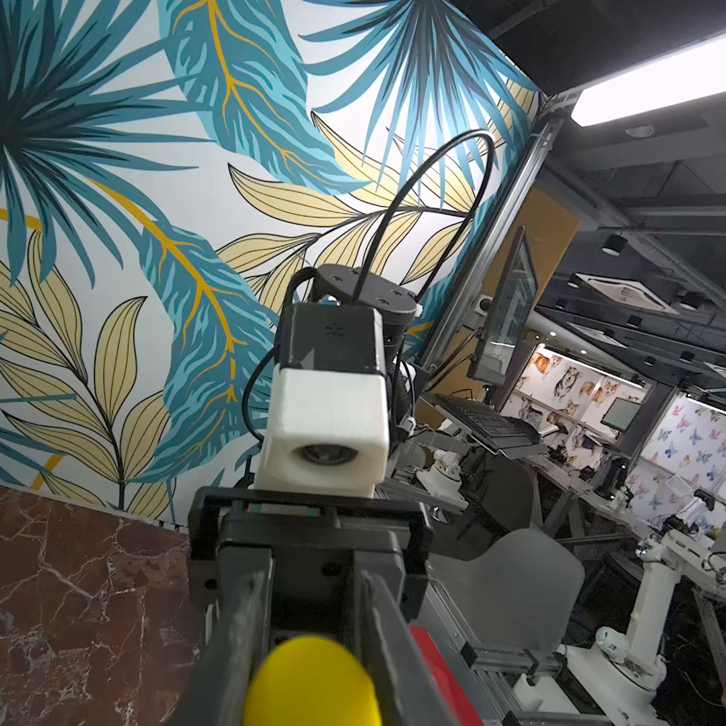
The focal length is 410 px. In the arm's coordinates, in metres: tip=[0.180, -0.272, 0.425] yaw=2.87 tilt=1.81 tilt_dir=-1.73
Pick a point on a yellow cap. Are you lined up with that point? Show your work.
Yellow cap: at (311, 686)
Spot straight below the gripper: below the image
Error right in the image ~ -0.001 m
Error up in the image ~ -0.026 m (measured in the arm's xy plane; from this camera angle, the point appears above the landing spot)
Image right, in the arm's axes = (cos(yaw), sin(yaw)) = (cos(2.87), sin(2.87)) = (-0.963, 0.268)
Image up, in the arm's axes = (-sin(yaw), cos(yaw)) = (-0.268, -0.963)
Move = error right * image right + error up * image up = -0.001 * (-0.963, 0.268) + (-0.026) * (-0.268, -0.963) = (0.008, 0.025) m
Target = tip + move = (0.180, -0.272) + (0.008, 0.025) = (0.188, -0.247) m
Length of the move = sqrt(0.008**2 + 0.025**2) = 0.026 m
Lined up (within 0.02 m)? 0.026 >= 0.02, so no
